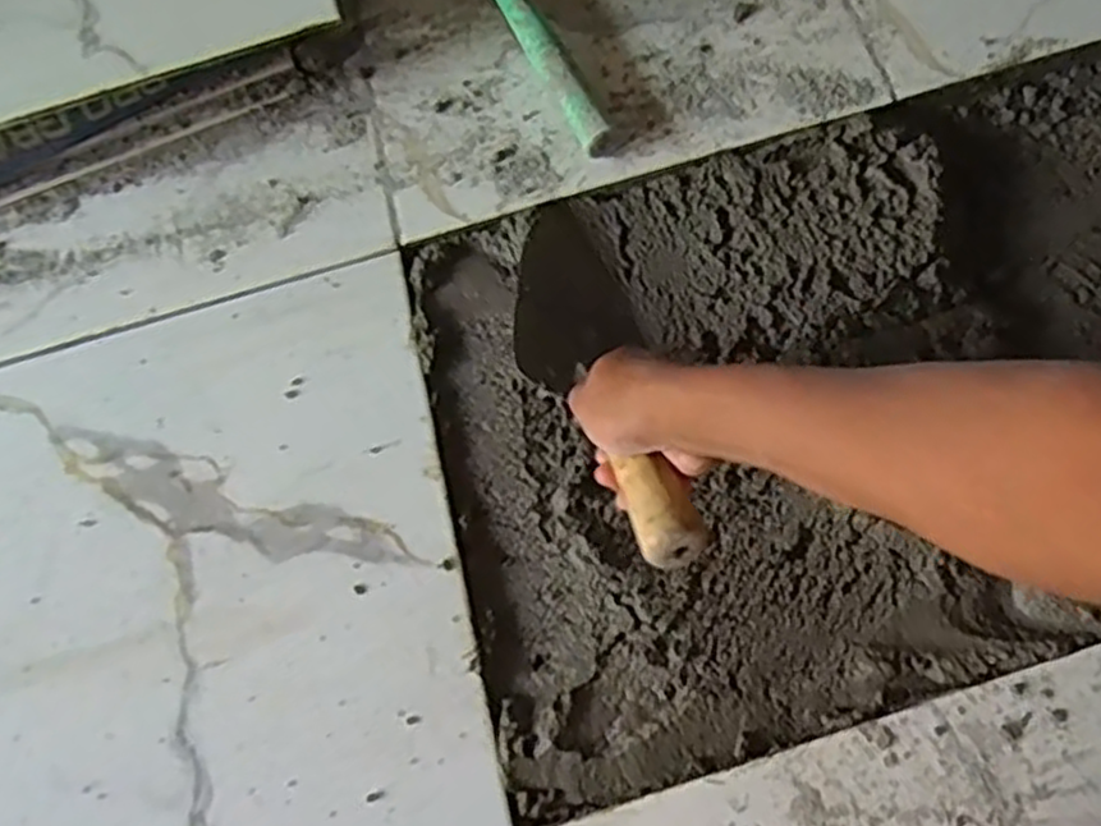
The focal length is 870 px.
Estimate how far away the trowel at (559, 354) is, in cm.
56.2
